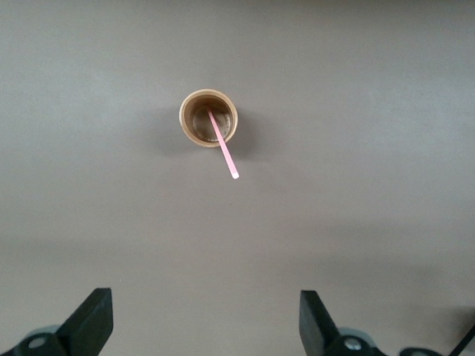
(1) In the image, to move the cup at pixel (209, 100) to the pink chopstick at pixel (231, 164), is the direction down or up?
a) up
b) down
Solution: b
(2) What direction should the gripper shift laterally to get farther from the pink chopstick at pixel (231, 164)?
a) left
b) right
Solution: a
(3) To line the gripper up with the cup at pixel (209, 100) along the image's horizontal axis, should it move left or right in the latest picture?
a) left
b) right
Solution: a
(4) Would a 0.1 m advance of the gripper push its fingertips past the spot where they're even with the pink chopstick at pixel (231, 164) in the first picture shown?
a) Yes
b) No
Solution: b
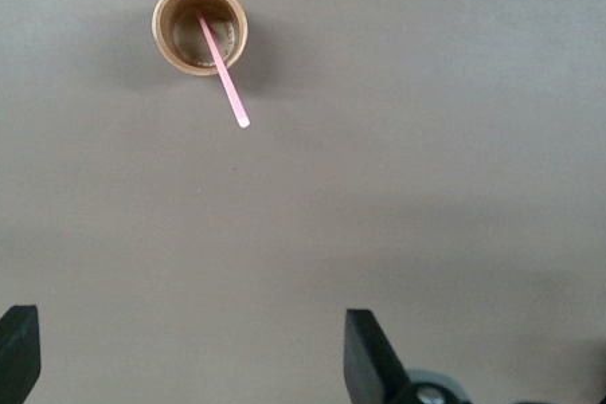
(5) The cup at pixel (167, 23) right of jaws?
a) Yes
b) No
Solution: b
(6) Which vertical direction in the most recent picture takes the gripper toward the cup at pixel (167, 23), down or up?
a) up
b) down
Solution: a
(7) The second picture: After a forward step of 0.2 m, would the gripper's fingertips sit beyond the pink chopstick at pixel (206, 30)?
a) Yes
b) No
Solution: b
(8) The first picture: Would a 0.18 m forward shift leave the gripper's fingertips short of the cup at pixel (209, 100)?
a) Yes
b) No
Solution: a
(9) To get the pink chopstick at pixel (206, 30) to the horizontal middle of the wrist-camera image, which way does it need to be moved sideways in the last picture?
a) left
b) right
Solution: b
